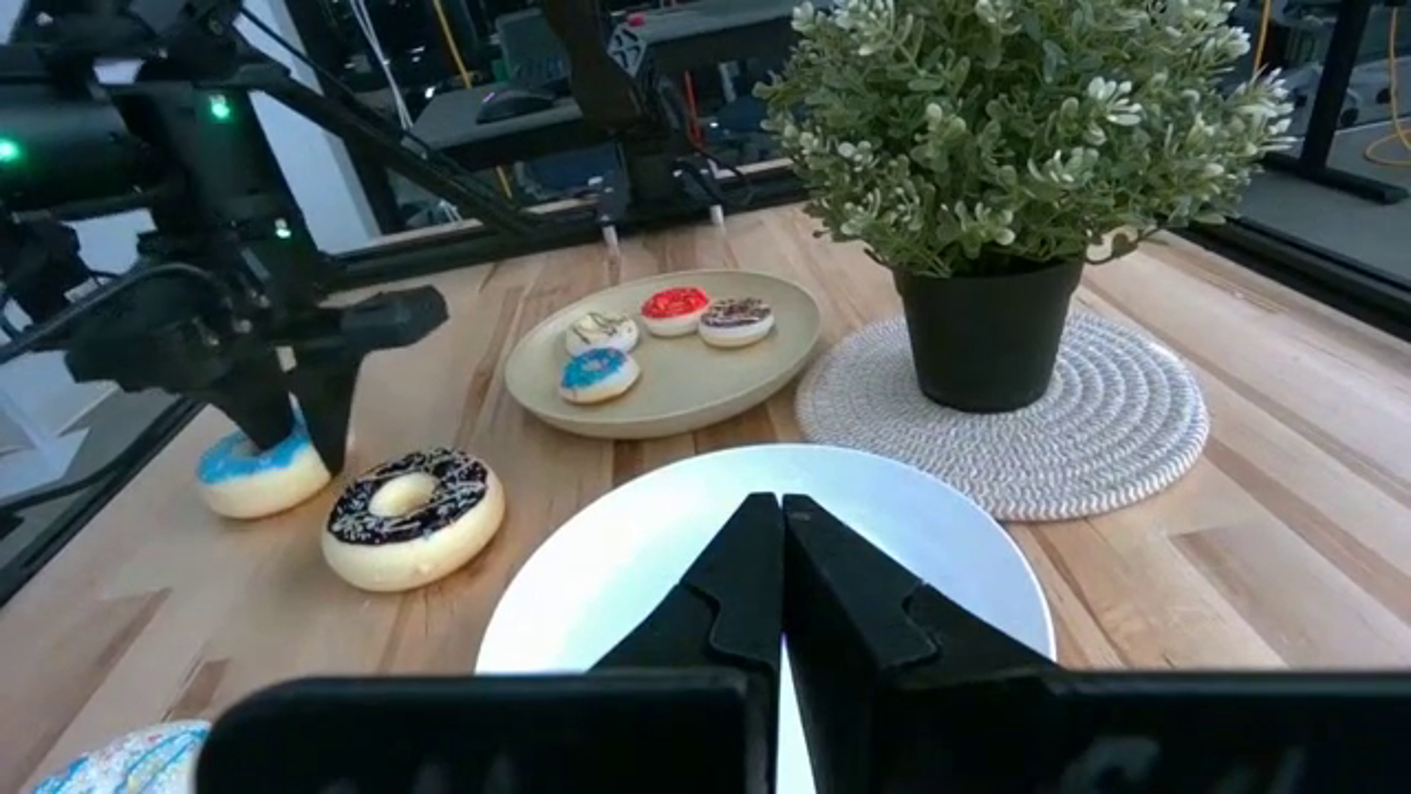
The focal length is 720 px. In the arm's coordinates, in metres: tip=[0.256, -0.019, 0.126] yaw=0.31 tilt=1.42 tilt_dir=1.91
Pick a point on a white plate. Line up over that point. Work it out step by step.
White plate: pixel (589, 585)
Spot straight below the gripper: below the image
Gap right in the image ≈ -0.085 m
Gap up in the image ≈ 0.129 m
Image right, in the arm's axes = (cos(yaw), sin(yaw)) = (cos(0.31), sin(0.31)) = (0.952, 0.305)
Image up, in the arm's axes = (-sin(yaw), cos(yaw)) = (-0.305, 0.952)
Move = gap right × image right + gap up × image up = -0.085 × (0.952, 0.305) + 0.129 × (-0.305, 0.952) = (-0.120, 0.097) m
New position = tip + move = (0.256, -0.019) + (-0.120, 0.097) = (0.136, 0.078) m
Distance to move = √((-0.120)² + 0.097²) = 0.154 m
Already lined up (within 0.02 m)? 0.154 ≥ 0.02, so no
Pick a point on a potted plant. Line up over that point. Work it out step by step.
Potted plant: pixel (1010, 133)
Spot straight below the gripper: below the image
Gap right in the image ≈ 0.099 m
Gap up in the image ≈ 0.186 m
Image right, in the arm's axes = (cos(yaw), sin(yaw)) = (cos(0.31), sin(0.31)) = (0.952, 0.305)
Image up, in the arm's axes = (-sin(yaw), cos(yaw)) = (-0.305, 0.952)
Move = gap right × image right + gap up × image up = 0.099 × (0.952, 0.305) + 0.186 × (-0.305, 0.952) = (0.038, 0.207) m
New position = tip + move = (0.256, -0.019) + (0.038, 0.207) = (0.294, 0.188) m
Distance to move = √(0.038² + 0.207²) = 0.210 m
Already lined up (within 0.02 m)? 0.210 ≥ 0.02, so no
